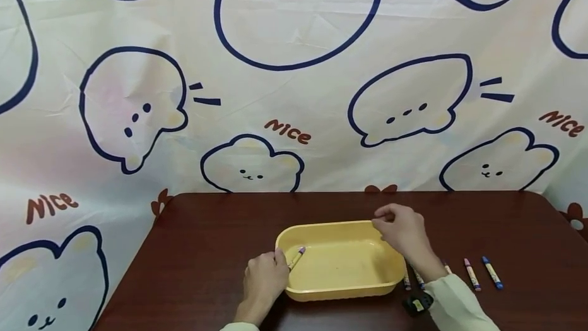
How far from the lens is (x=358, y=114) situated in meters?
0.636

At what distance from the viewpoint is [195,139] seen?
2.359ft

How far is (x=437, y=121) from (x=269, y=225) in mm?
493

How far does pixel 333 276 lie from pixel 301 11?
1.798ft

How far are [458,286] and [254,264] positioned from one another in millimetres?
323

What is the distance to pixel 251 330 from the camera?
43.8 centimetres

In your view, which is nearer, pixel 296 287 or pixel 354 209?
pixel 296 287

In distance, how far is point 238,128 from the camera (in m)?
0.671

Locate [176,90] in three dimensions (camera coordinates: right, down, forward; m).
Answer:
(-0.249, -0.177, 0.651)

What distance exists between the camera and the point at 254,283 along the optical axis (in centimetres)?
51.2

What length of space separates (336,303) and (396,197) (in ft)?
1.206

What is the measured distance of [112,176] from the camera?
22.39 inches

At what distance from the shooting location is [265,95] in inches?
23.89

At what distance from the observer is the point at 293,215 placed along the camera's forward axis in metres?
0.797

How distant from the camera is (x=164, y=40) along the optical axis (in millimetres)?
582

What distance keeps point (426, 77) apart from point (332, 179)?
1.148ft

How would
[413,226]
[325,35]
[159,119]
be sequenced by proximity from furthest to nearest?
[159,119]
[325,35]
[413,226]

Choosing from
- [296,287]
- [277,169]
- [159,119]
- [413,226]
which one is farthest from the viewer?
[277,169]

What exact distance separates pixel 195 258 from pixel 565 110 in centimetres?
86.7

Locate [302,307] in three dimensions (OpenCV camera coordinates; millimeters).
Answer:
(15, 293, 563)

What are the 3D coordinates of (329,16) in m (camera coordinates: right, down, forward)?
(0.061, -0.280, 0.507)

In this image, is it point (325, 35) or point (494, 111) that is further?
point (494, 111)

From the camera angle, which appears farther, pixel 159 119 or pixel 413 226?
pixel 159 119
